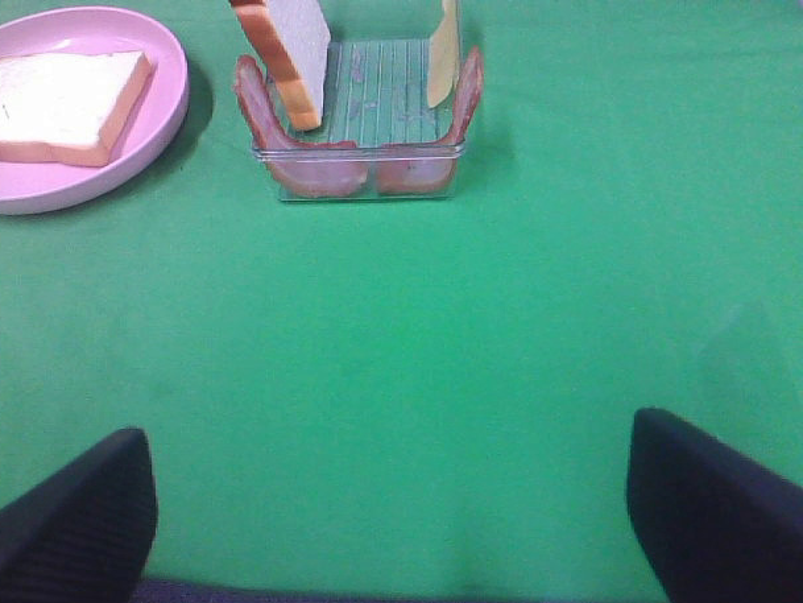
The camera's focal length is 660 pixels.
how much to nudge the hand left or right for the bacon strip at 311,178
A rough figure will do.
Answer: Left by 4 cm.
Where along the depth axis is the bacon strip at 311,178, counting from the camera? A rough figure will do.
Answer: About 42 cm.
